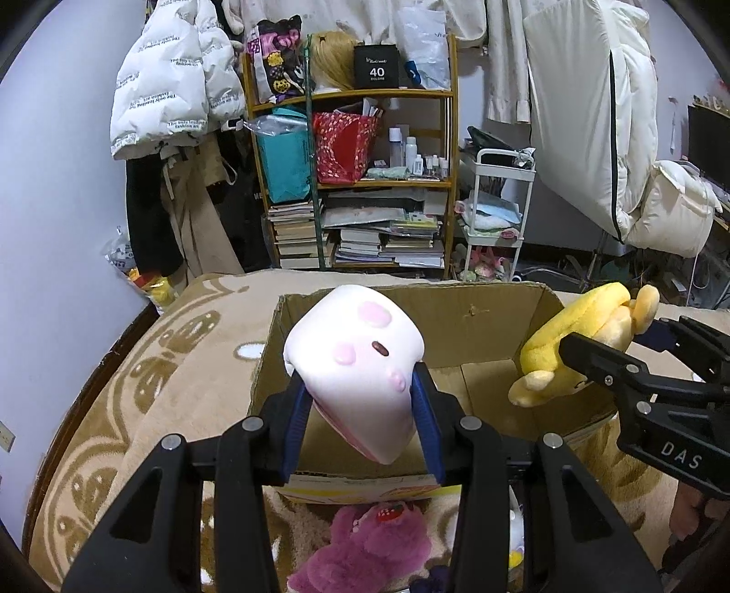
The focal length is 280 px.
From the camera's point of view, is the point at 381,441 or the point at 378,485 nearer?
the point at 381,441

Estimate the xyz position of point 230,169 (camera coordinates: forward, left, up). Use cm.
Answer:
(92.1, 50.3, 49.7)

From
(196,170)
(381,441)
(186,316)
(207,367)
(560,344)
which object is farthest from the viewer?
(196,170)

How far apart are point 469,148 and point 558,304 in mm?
690

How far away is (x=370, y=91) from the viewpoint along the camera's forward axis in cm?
71.4

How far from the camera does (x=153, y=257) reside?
792 mm

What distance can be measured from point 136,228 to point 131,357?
641mm

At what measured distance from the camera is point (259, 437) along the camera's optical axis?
7.0 centimetres

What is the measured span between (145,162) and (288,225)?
58.4 cm

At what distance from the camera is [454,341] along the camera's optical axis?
265 mm

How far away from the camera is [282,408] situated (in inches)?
3.38

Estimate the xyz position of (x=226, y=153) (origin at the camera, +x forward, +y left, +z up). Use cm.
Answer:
(90.3, 52.2, 56.0)

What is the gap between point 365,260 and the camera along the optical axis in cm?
107.5

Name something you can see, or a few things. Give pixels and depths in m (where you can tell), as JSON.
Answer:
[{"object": "beige patterned blanket", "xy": [137, 387], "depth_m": 0.286}, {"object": "white cart", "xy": [497, 204], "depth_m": 0.853}, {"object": "open cardboard box", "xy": [479, 328], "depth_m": 0.255}, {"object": "crowded wooden shelf", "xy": [366, 182], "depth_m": 0.897}, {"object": "purple-pink plush bear", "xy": [366, 547]}, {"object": "yellow plush", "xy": [560, 328], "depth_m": 0.130}]

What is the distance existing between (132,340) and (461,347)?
123.1cm

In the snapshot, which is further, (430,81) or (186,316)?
(430,81)

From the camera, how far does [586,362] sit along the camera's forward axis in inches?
4.07

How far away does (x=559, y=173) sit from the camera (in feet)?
2.149
